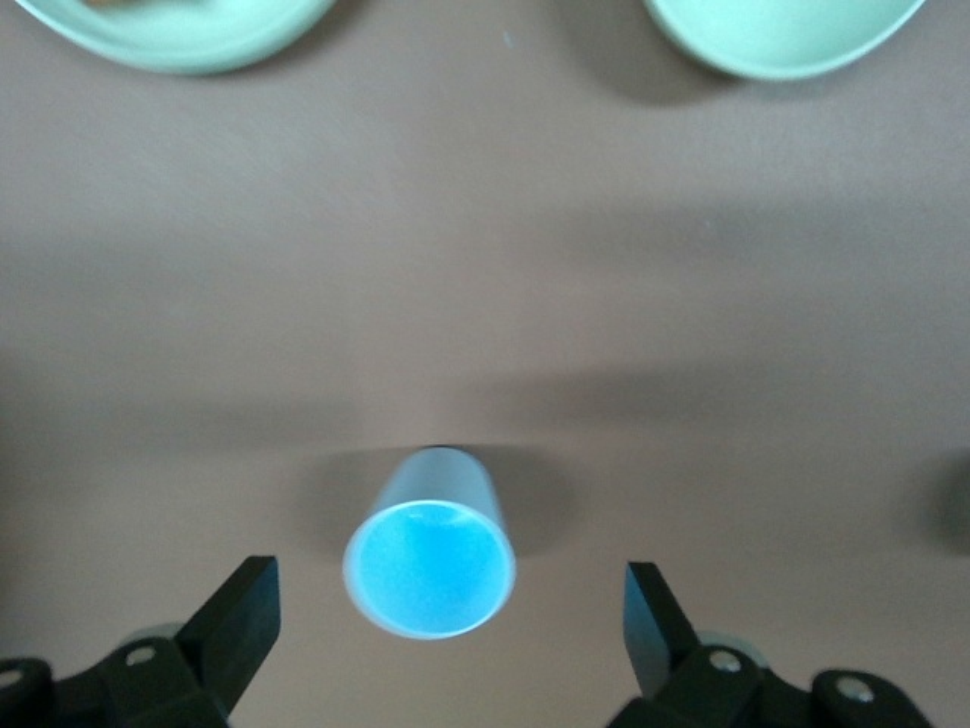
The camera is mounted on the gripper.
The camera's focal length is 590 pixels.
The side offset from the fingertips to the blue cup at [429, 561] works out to 2.4 centimetres to the left.
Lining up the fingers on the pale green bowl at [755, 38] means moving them 13.3 centimetres to the right and 20.6 centimetres up.
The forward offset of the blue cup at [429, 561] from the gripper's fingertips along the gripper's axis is 16.5 centimetres.
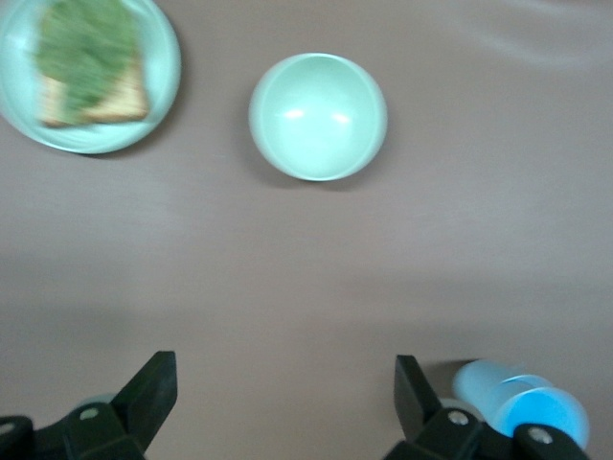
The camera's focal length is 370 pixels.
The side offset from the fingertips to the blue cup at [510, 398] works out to 20.0 centimetres to the right.
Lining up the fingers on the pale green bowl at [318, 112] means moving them 2.0 centimetres to the right and 17.9 centimetres up.
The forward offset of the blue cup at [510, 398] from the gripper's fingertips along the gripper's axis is 17.5 centimetres.
